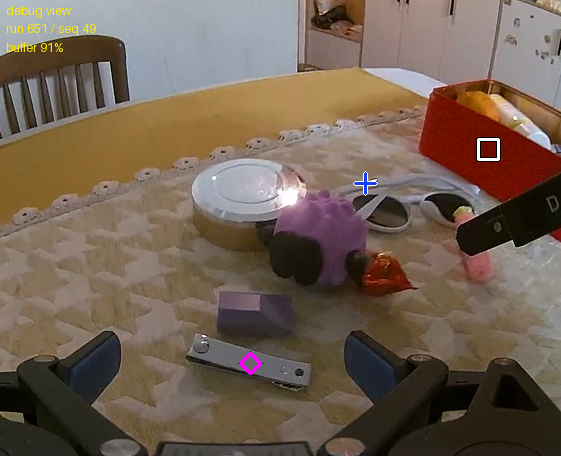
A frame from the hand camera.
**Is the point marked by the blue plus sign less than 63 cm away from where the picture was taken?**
Yes

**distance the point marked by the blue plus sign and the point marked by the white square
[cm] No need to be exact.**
The real-world distance between the point marked by the blue plus sign and the point marked by the white square is approximately 12 cm.

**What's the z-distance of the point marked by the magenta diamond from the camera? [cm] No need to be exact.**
The point marked by the magenta diamond appears at a camera distance of 16 cm.

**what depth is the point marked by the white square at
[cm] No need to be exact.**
The distance from the camera to the point marked by the white square is 30 cm.

